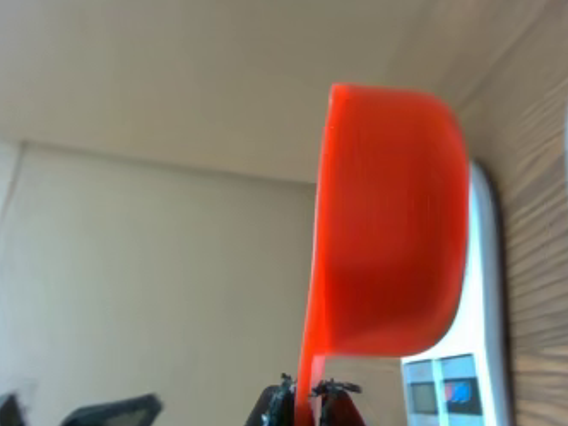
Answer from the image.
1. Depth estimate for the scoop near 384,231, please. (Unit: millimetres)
About 101 mm
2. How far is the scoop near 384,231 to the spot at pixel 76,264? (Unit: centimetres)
About 116.3 cm
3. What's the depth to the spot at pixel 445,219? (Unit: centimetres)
About 10.3 cm
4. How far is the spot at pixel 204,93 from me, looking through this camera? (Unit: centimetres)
About 86.4 cm
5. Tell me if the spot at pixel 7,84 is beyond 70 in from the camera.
No
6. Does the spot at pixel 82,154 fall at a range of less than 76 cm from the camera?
No
